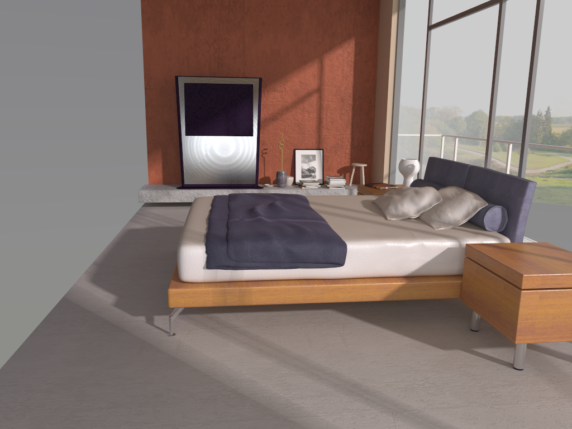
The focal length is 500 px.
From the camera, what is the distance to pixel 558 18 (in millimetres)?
20126

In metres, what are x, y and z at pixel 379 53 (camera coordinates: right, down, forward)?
(1.41, -2.43, 7.51)

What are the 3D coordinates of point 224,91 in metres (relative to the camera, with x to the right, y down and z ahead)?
(-0.87, -1.74, 7.00)

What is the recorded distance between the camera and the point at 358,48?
7.50 m

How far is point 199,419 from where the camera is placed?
225cm

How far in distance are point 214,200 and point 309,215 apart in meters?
1.04

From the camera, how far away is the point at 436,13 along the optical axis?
2261 cm

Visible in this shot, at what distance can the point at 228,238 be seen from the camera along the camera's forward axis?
311cm

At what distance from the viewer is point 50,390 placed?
247 cm

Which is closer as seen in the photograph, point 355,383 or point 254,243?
point 355,383

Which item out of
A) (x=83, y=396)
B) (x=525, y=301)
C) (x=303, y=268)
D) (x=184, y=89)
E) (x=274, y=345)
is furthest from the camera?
(x=184, y=89)

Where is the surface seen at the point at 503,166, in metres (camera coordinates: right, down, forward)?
(9.70, -2.16, 22.15)

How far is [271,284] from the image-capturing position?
3.12 m

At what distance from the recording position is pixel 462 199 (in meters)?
3.67

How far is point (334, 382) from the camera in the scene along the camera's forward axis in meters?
2.57

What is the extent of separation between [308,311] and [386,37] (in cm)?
507

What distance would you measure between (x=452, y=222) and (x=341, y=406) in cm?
175

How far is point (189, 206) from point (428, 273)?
4.67 m

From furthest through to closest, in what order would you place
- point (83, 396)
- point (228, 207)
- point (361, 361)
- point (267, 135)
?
point (267, 135) > point (228, 207) > point (361, 361) > point (83, 396)

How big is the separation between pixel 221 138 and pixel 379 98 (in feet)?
8.09

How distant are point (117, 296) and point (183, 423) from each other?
174 cm

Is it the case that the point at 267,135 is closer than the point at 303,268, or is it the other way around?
the point at 303,268

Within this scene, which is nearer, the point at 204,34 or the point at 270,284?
the point at 270,284
